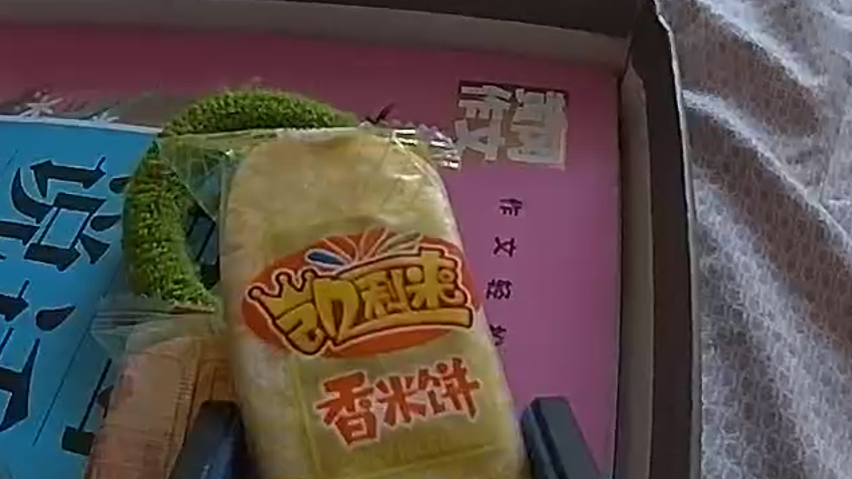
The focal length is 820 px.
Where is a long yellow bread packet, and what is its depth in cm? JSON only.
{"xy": [379, 414], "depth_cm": 10.9}
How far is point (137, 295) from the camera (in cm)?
17.2
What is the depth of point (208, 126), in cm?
19.2
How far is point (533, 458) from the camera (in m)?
0.104
